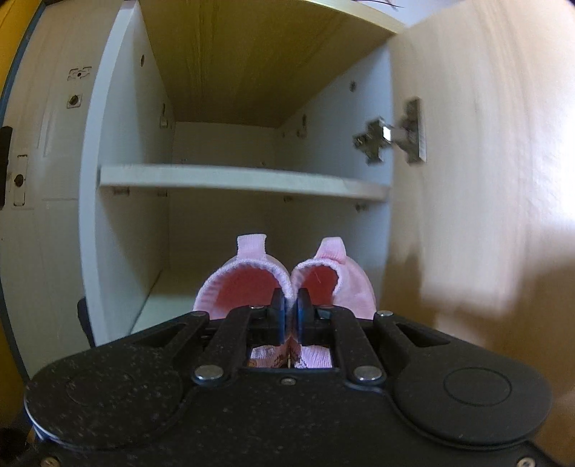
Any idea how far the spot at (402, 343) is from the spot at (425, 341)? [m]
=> It comes to 0.011 m.
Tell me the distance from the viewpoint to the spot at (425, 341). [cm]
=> Estimated at 7.1 cm.
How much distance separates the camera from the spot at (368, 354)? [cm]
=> It's roughly 6.4 cm from the lens.
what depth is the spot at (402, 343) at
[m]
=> I'd estimate 0.067 m.
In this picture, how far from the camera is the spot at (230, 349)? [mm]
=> Depth: 66 mm.
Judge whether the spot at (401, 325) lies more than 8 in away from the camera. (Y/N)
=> N
